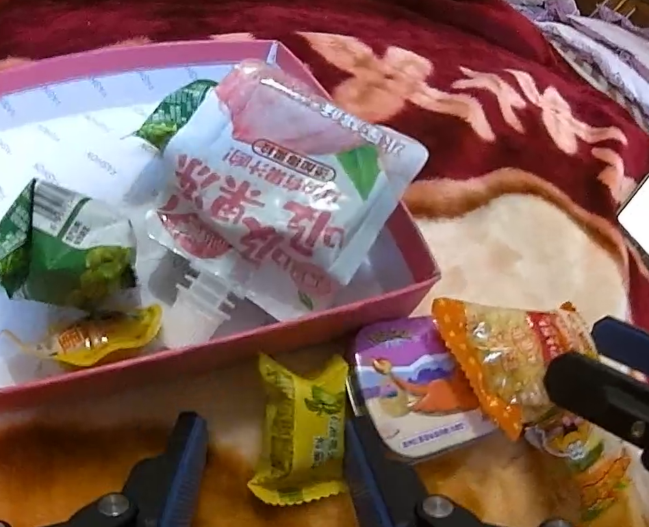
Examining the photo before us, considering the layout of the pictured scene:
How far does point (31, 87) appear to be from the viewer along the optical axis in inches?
6.70

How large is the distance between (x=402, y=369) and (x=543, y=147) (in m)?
0.28

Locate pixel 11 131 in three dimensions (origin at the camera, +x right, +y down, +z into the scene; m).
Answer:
(-0.162, -0.078, 0.171)

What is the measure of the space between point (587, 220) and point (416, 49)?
22.7 centimetres

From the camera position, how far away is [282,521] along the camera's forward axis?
106mm

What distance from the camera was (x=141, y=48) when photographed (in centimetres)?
18.9

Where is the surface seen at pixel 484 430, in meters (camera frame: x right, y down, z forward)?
(0.054, 0.053, 0.124)

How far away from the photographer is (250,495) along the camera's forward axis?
4.26 inches

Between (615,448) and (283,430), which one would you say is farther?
(615,448)

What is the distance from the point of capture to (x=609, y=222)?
0.877ft

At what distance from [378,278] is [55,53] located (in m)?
0.27

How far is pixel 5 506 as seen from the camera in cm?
8.1

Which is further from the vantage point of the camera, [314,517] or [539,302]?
[539,302]

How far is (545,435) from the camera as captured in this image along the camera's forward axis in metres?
0.13

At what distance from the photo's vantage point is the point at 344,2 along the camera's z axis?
454 mm

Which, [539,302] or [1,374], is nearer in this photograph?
[1,374]

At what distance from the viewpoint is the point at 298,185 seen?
0.413 ft

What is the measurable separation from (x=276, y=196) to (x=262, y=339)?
0.04 metres

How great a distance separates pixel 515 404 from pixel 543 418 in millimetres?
17

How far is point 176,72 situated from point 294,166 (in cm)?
13.2

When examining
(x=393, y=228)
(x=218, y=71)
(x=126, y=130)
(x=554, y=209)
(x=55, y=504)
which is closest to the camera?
(x=55, y=504)

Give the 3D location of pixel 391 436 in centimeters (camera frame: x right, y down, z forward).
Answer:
(2.1, 5.0, 11.5)

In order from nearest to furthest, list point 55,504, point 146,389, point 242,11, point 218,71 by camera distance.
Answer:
point 55,504 → point 146,389 → point 218,71 → point 242,11
